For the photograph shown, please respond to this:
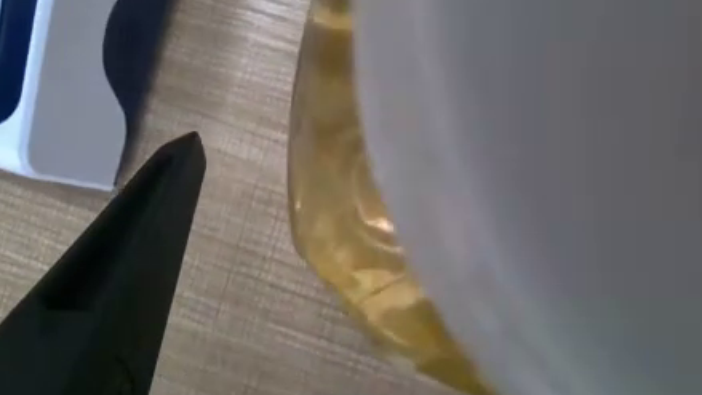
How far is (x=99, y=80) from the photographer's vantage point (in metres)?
0.153

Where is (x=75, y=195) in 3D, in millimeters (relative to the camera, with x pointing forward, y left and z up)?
(206, 107, 1)

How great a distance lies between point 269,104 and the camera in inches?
7.73

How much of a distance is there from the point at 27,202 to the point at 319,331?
12.6 centimetres

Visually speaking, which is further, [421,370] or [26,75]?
[421,370]

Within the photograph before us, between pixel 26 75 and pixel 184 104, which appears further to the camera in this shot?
pixel 184 104

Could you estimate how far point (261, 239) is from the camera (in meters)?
0.198

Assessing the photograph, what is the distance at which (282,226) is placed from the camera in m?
0.197

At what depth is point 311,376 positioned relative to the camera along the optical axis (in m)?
0.196

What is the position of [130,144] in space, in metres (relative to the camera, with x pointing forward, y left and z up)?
(0.202, 0.084, 0.021)

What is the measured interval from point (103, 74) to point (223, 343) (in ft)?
0.345

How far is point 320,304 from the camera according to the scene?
0.195 meters

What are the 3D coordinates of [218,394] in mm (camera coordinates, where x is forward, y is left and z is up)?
(201, 49, -74)

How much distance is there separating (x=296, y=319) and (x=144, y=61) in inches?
4.32

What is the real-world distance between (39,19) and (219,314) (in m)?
0.116

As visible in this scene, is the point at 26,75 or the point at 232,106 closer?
the point at 26,75

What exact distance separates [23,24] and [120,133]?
4.4cm

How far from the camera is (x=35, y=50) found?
136 millimetres

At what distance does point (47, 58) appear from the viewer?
0.137 metres

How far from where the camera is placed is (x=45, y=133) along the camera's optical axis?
0.145m

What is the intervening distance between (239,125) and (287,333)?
80 mm
